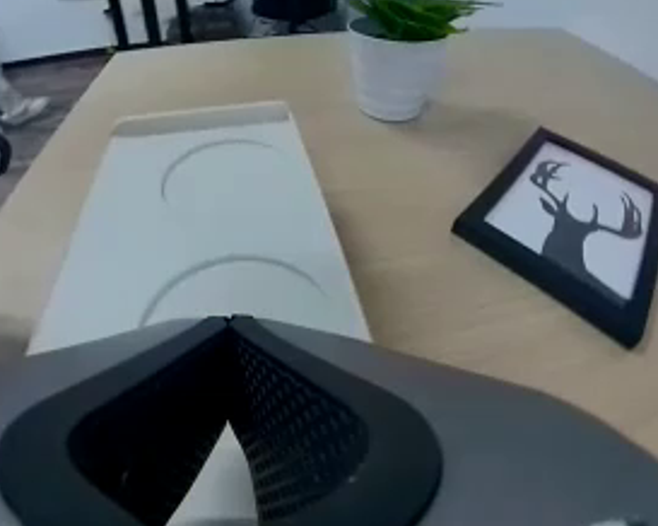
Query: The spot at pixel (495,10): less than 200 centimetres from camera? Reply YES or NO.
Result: YES
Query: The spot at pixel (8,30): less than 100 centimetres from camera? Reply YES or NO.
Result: NO
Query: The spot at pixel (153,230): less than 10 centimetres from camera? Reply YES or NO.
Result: NO
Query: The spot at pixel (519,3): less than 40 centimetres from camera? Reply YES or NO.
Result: NO
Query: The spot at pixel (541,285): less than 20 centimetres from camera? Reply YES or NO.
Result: NO
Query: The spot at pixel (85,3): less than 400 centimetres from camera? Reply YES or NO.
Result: YES
